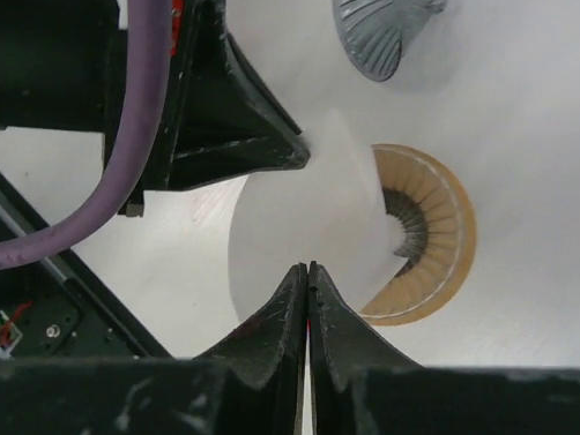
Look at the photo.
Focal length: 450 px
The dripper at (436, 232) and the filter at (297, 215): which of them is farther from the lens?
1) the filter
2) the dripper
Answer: 2) the dripper
